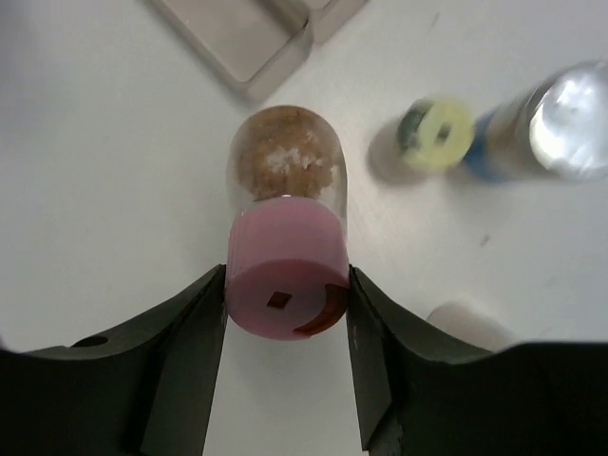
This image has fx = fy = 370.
**Question:** For a two-finger grasp, how wide is the small jar at (288, 258)? Measure in inches. Reply in plain English.
**Answer:** 1.7 in or so.

